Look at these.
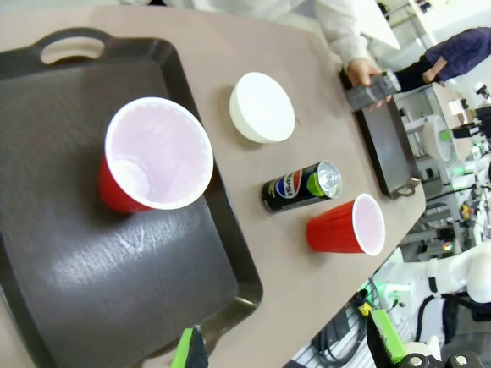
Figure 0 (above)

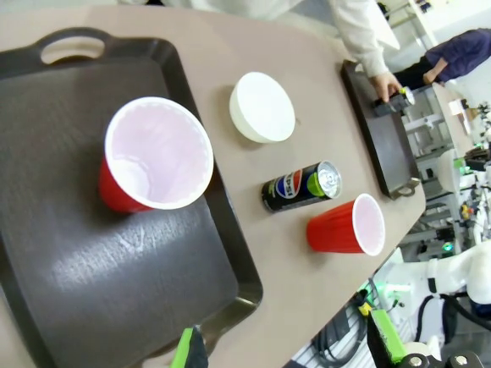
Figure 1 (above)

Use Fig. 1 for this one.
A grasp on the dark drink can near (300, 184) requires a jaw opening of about forty-eight millimetres.
